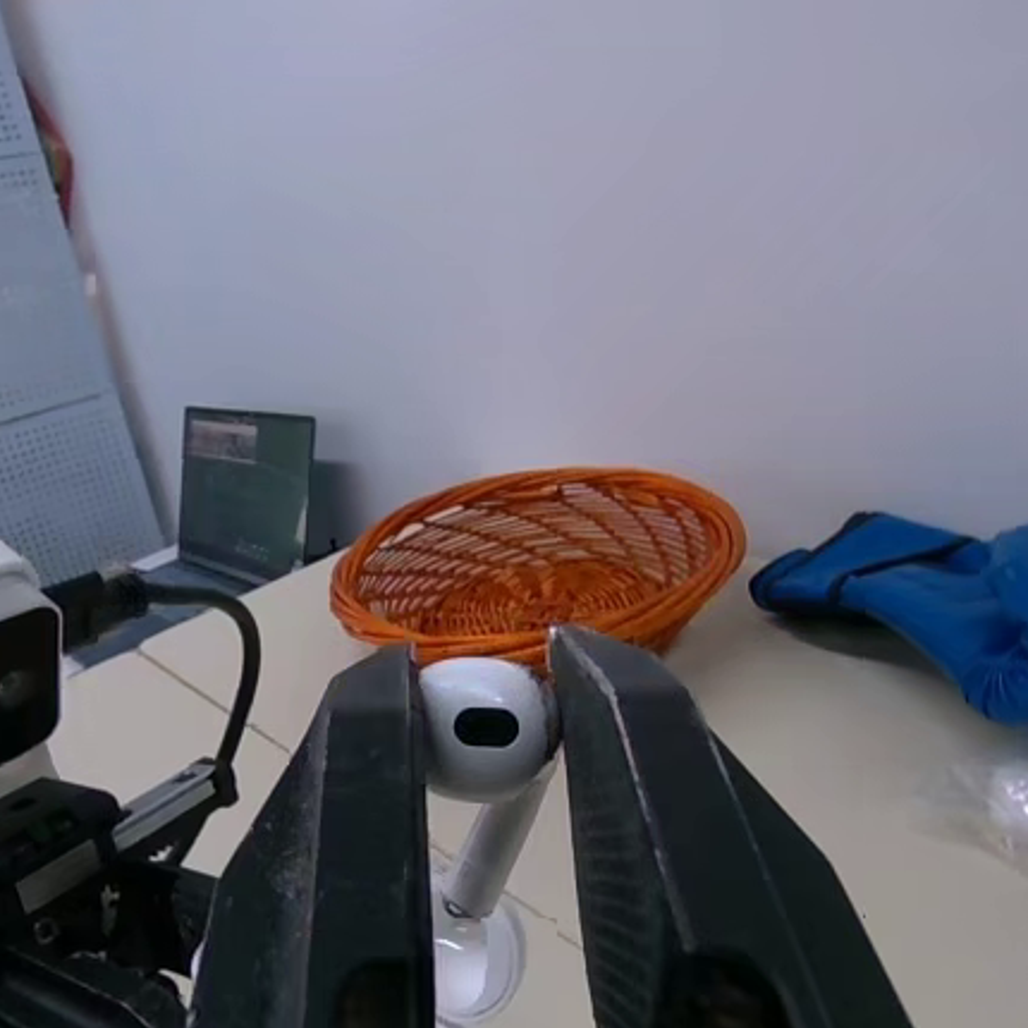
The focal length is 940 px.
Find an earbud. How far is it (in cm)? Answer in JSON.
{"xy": [486, 706], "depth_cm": 9.6}
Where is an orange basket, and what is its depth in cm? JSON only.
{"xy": [486, 563], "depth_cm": 72.8}
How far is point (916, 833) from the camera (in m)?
0.43
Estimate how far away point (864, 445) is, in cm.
59.9
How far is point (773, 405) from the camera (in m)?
0.64
